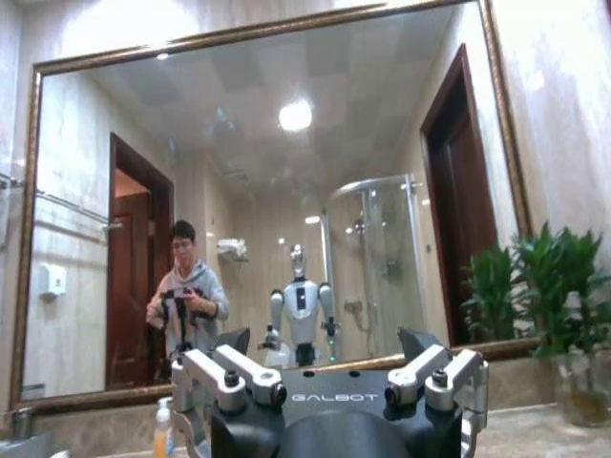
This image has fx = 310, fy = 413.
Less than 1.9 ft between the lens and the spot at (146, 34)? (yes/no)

no

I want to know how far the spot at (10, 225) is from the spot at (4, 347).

approx. 1.2 ft

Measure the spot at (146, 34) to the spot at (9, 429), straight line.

approx. 4.1 ft

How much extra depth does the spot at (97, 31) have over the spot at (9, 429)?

approx. 1.0 ft

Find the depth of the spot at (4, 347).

approx. 4.1 ft

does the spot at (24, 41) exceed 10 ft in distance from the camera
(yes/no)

no

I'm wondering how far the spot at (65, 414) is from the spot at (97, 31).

approx. 4.0 ft

